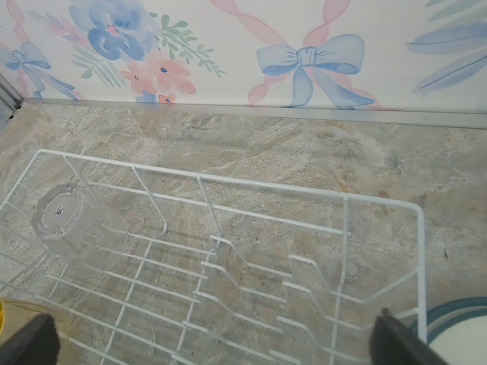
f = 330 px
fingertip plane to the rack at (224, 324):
181 mm
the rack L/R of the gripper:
right
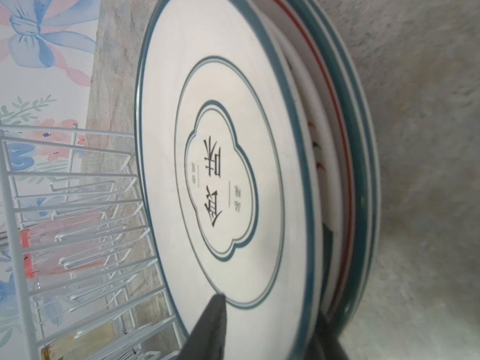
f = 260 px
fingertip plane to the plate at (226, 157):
54 mm
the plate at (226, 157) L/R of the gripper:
left
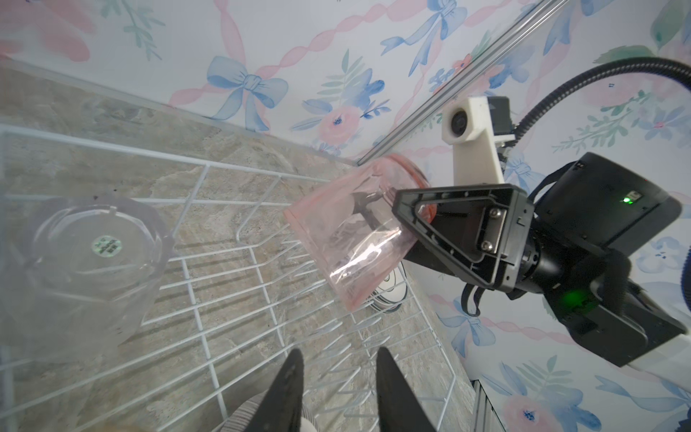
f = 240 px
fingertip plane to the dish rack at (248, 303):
171 mm
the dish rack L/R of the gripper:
left
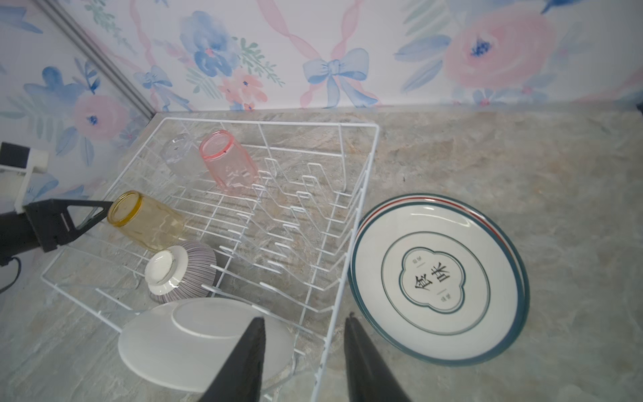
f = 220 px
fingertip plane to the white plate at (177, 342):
66 mm
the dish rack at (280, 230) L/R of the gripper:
left
